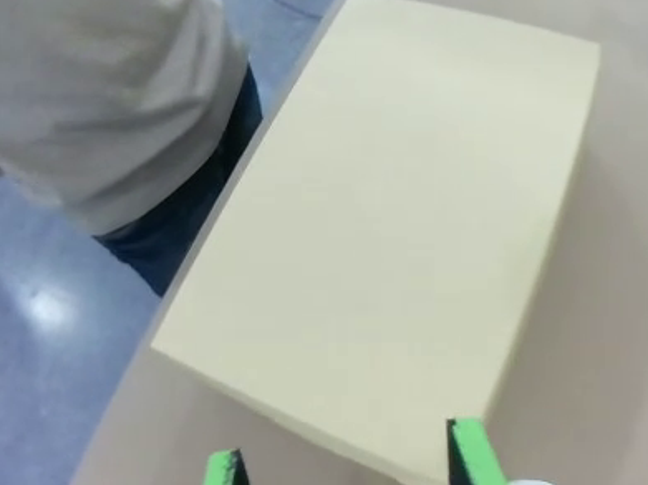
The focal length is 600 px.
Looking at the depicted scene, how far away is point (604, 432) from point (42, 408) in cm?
165.3

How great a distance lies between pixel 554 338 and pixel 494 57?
8.76 inches

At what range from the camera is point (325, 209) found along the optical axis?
403 millimetres

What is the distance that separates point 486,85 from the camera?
418mm

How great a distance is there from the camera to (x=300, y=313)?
0.375 metres

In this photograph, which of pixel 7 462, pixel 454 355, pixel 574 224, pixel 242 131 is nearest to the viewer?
pixel 454 355

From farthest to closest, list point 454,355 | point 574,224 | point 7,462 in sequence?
point 7,462
point 574,224
point 454,355

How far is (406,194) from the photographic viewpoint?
15.56 inches

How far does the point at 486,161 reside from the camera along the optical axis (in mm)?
393

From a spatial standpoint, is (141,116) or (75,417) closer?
(141,116)

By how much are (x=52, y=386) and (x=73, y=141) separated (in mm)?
1302

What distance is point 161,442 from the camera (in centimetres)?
48.5

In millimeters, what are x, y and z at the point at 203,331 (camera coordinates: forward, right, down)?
(383, -79, 58)

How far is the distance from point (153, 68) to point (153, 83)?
16 millimetres

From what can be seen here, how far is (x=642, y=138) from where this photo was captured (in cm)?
50.2

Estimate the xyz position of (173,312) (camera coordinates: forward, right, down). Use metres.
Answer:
(0.394, -0.101, 0.046)

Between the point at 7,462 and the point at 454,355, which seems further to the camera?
the point at 7,462

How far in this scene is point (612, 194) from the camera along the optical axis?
0.487 metres

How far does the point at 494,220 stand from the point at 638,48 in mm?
332

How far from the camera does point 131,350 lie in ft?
5.347

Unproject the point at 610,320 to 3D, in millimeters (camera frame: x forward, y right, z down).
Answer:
(444, 231, 60)

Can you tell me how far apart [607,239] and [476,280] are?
187 mm

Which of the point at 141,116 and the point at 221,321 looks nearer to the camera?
the point at 221,321
